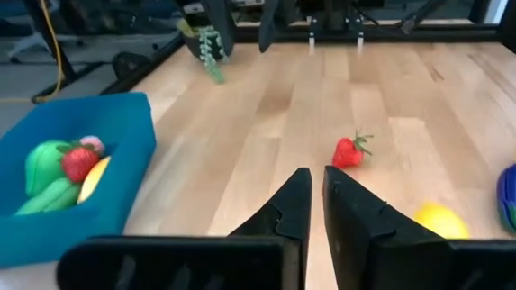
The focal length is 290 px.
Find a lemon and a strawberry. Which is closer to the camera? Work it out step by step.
Lemon: pixel (434, 217), depth ≈ 22.4 cm
Strawberry: pixel (80, 159), depth ≈ 28.6 cm
Depths: 22.4 < 28.6
Closer to the camera: lemon
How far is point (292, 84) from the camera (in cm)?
50.0
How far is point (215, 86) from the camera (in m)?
0.503
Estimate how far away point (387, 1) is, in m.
0.852
